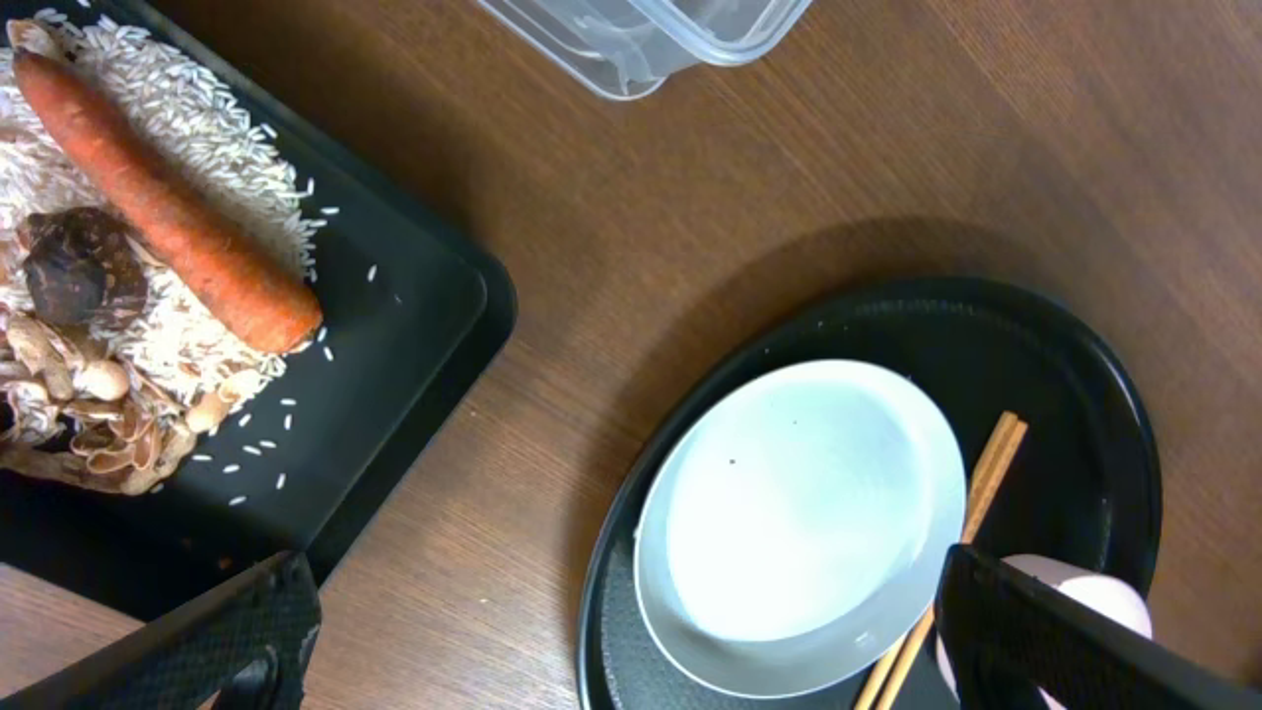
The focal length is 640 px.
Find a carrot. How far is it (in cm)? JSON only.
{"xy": [261, 302], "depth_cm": 22.8}
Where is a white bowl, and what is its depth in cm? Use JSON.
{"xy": [803, 513], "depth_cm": 34.3}
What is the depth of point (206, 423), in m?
0.26
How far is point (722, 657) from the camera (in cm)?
34.6
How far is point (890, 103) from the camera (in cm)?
31.2
